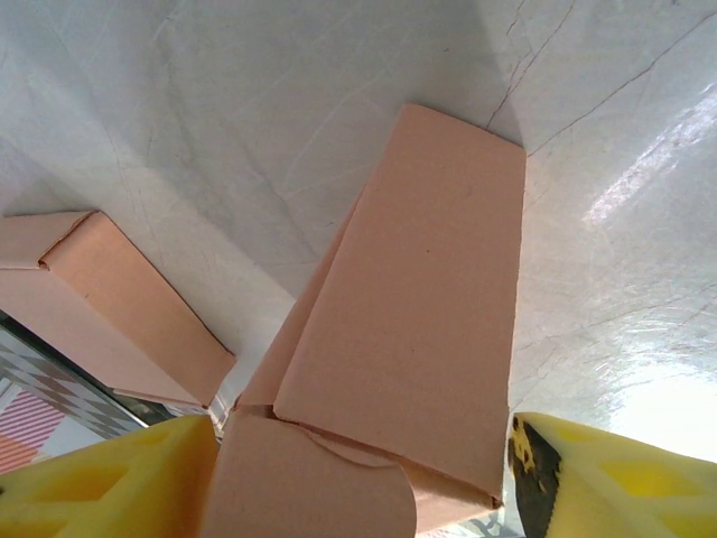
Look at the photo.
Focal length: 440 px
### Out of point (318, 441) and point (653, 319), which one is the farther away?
Point (653, 319)

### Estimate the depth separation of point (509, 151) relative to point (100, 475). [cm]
6 cm

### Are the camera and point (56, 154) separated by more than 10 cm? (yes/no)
Yes

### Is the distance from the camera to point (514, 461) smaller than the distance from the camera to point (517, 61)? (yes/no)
Yes

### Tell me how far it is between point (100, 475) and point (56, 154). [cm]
20 cm

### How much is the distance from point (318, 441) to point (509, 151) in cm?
10 cm

